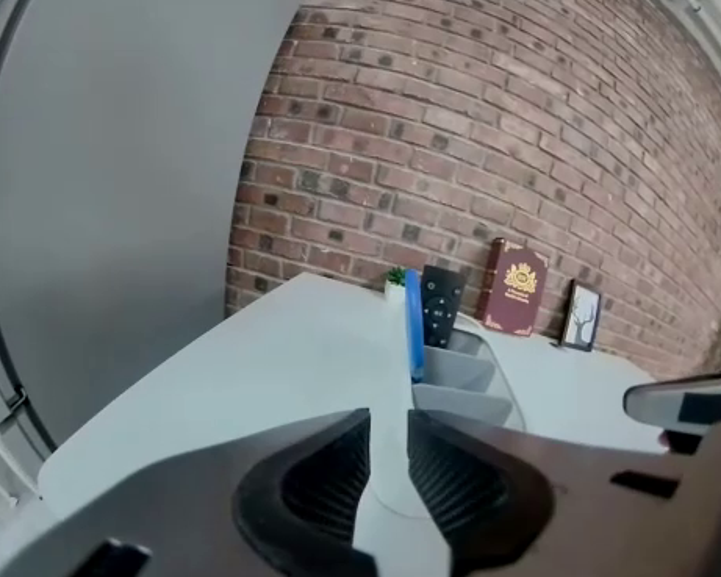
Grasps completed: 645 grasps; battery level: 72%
1. Which is more close to camera, the container seen at (465, 371) or the spot at pixel (570, 103)?
container seen at (465, 371)
2. How far does the container seen at (465, 371) sit from the spot at pixel (247, 426) (meters)? Leave out the unit.
0.193
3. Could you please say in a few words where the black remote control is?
In the compartmented organiser
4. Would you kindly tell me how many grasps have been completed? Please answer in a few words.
645 grasps
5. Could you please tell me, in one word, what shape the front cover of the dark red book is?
Rectangle
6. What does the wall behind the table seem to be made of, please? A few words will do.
Reddish bricks
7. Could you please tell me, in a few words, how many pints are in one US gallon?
8 pints
